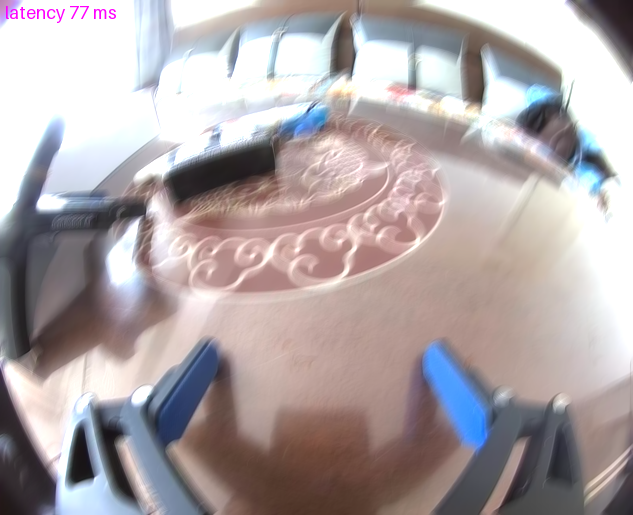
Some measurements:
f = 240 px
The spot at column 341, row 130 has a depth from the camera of 10.8 inches.
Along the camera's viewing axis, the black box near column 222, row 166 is 7.1 inches out.
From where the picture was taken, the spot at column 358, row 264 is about 5.7 inches away.
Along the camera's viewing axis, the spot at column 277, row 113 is 10.2 inches out.
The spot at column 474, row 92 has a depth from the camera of 31.6 inches.
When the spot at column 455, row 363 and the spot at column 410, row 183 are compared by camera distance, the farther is the spot at column 410, row 183.
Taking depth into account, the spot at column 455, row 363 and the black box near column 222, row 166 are 8.2 inches apart.
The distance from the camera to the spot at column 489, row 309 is 4.9 inches.
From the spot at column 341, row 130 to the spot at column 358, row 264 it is 8.7 inches.
